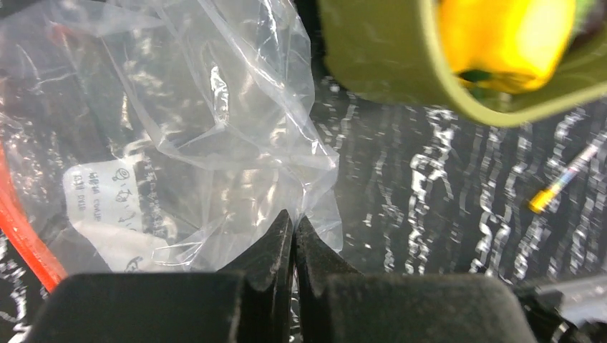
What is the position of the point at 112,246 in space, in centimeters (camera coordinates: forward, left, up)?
(27.9, 16.9, -6.5)

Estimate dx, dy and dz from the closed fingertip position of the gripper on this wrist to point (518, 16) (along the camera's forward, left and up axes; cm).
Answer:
(1.1, -11.7, 10.1)

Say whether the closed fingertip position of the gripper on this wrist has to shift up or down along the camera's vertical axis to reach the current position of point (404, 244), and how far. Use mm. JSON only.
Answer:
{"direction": "down", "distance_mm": 74}

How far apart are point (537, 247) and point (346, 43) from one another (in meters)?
0.518

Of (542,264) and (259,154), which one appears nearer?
(259,154)

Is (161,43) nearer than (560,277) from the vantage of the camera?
Yes

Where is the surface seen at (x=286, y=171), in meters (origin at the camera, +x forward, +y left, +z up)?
(0.327, 0.012, 0.004)

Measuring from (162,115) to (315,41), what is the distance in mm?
164

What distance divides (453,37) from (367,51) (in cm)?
6.4

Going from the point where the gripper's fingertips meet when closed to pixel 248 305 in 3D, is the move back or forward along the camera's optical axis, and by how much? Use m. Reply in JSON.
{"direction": "back", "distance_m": 0.103}

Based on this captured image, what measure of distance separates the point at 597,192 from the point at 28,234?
32.65 inches

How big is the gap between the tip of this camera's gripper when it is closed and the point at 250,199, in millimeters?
176

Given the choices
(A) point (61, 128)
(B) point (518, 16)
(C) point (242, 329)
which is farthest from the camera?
(A) point (61, 128)

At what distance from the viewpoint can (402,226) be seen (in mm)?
403

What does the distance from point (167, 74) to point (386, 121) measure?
237mm

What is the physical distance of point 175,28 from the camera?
26.2cm

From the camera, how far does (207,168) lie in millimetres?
297

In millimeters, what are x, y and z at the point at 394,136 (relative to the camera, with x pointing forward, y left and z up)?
(369, -116, 45)

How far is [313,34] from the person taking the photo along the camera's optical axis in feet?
1.010

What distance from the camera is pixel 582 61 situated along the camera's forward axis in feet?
0.895

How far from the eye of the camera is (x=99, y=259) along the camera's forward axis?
277mm

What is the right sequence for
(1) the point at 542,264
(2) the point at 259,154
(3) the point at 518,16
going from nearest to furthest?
(3) the point at 518,16 → (2) the point at 259,154 → (1) the point at 542,264

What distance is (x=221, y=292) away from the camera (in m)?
0.034

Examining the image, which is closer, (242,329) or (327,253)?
(242,329)

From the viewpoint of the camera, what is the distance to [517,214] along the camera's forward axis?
0.487m

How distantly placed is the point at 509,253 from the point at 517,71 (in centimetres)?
43.8

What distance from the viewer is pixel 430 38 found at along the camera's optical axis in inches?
6.33
